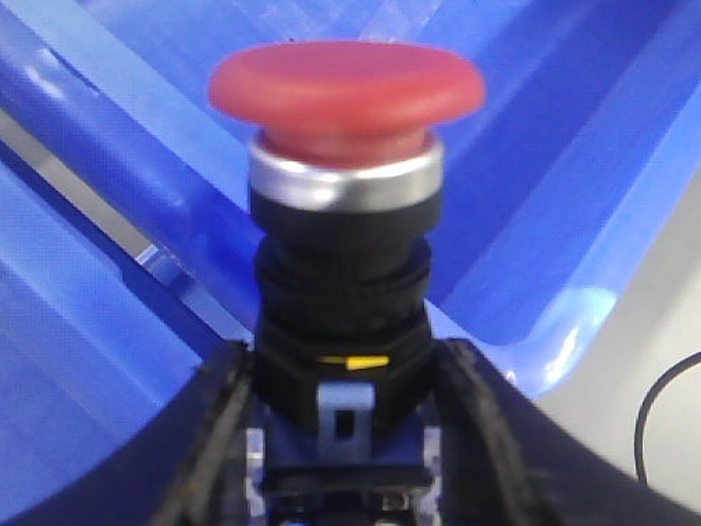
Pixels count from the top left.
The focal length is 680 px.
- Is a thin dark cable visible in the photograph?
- Yes, it is.
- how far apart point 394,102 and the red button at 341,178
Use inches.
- about 0.5 inches
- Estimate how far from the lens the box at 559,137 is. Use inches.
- about 17.9 inches
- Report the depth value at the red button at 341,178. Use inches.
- about 3.6 inches
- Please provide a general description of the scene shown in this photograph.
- A red mushroom-shaped push button with a silver collar and a black body is seen close up, with dark, blurred gripper parts around its lower end. Behind it are glossy blue plastic surfaces resembling bins or trays. A pale surface with a thin dark cable is visible at the right.
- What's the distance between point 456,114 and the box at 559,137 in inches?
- about 15.1 inches
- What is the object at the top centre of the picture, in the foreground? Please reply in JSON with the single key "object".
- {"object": "red mushroom-shaped push button"}
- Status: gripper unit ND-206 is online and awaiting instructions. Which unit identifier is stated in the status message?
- ND-206
